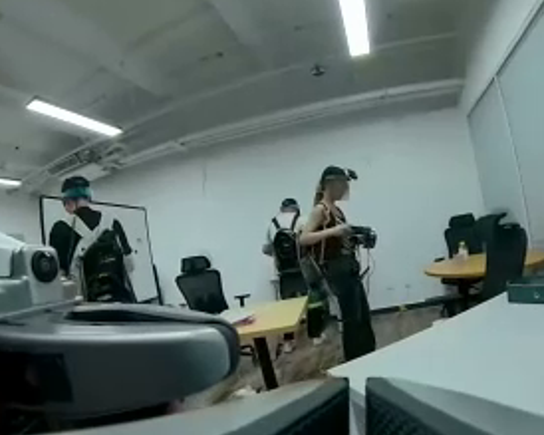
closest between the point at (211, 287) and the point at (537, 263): point at (537, 263)
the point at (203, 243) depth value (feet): 13.7
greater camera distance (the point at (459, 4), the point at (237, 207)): point at (237, 207)
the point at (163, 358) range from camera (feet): 0.4
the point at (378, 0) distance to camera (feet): 8.7
